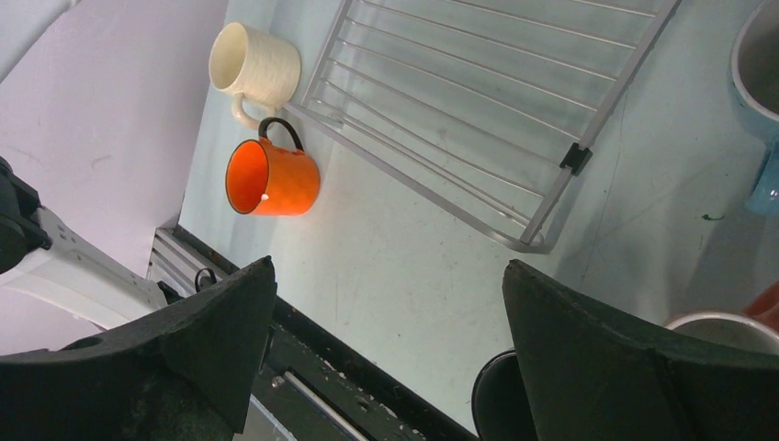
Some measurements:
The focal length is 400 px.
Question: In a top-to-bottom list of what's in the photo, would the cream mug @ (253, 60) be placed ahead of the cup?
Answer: yes

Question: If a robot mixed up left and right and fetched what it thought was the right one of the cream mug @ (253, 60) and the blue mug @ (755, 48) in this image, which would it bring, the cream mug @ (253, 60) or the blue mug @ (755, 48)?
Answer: the cream mug

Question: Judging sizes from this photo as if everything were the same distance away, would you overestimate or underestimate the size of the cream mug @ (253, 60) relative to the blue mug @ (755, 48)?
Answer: underestimate

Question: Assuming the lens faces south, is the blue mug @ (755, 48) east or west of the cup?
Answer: west

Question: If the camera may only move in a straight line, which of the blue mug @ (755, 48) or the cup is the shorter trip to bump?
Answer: the blue mug

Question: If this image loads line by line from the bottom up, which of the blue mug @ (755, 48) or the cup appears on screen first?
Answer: the cup

